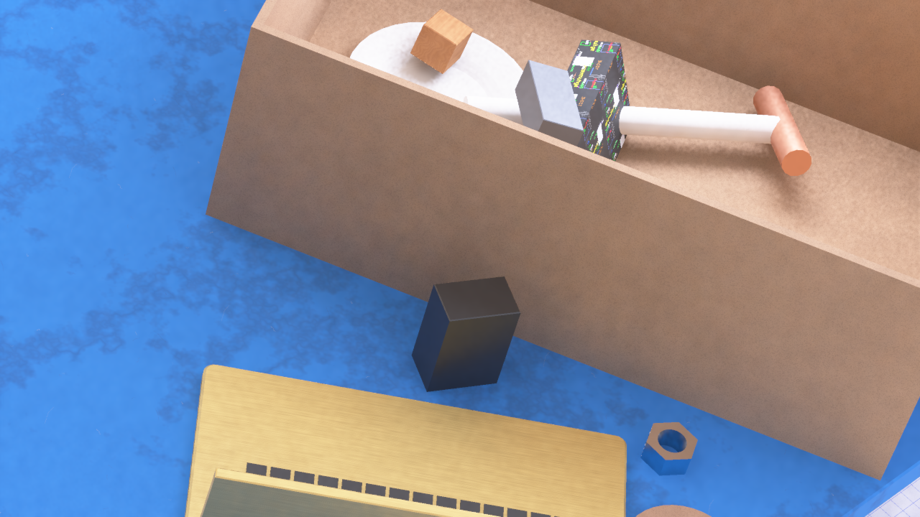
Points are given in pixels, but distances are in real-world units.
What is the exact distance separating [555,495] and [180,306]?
0.344 meters

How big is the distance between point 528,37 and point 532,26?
16 millimetres

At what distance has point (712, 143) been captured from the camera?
10.852ft

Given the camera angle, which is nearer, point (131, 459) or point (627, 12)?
point (131, 459)

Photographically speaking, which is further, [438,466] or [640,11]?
[640,11]

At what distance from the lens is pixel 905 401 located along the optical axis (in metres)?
3.015

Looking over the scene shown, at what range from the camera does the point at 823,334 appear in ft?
9.824

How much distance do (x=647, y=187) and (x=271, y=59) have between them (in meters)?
0.316

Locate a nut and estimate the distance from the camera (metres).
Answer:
[672, 439], 3.053 metres

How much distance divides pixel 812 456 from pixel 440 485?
329mm

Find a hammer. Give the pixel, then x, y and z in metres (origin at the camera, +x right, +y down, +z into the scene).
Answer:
[701,125], at (0.210, -0.116, 3.263)

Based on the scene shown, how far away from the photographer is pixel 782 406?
3.062 metres

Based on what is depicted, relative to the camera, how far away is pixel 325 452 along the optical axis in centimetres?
296.0

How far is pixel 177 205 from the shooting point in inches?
122.95

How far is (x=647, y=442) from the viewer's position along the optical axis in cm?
302.9

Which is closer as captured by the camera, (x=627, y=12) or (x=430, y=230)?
(x=430, y=230)

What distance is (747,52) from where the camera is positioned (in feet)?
10.970

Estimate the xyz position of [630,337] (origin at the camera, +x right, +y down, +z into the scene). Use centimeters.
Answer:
(13.9, 6.5, 306.4)

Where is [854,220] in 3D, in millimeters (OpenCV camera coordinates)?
(345, -34, 3281)
